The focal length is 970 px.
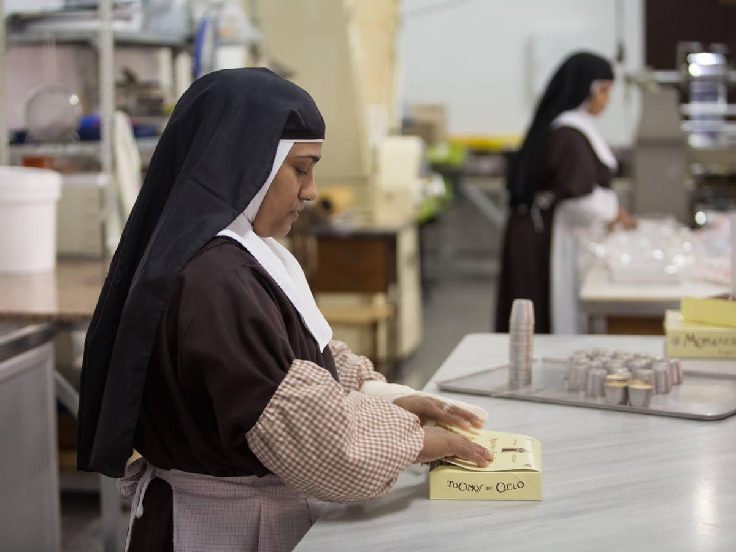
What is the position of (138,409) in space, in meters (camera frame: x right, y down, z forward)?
(-0.32, 0.19, 1.35)

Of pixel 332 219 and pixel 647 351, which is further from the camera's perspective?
pixel 332 219

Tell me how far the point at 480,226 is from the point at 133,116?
6.51 meters

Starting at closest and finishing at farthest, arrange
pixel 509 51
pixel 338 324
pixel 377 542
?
pixel 377 542, pixel 338 324, pixel 509 51

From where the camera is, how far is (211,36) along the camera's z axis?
4.01 m

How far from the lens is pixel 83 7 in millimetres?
3715

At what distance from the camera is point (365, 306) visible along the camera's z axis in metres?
5.43

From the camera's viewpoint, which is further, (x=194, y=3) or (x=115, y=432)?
(x=194, y=3)

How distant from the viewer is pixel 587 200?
4.30 metres

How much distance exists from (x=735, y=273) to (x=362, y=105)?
11.4 feet

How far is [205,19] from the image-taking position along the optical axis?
3953mm

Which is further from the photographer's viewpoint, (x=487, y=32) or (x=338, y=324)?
(x=487, y=32)

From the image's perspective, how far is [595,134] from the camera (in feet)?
14.7

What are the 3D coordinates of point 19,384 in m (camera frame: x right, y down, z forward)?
(-0.90, 0.28, 2.53)

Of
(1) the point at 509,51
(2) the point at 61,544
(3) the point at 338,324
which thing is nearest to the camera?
(2) the point at 61,544

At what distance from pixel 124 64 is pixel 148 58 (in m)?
0.11

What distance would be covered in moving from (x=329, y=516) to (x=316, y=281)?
4.01m

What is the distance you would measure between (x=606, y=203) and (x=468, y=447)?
304 centimetres

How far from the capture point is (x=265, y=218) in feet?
4.76

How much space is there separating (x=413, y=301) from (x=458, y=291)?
275 cm

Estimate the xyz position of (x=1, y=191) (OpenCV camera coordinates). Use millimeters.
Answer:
(-1213, -281, 3221)

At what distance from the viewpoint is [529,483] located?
1.40 metres

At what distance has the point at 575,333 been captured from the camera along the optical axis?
4321 mm
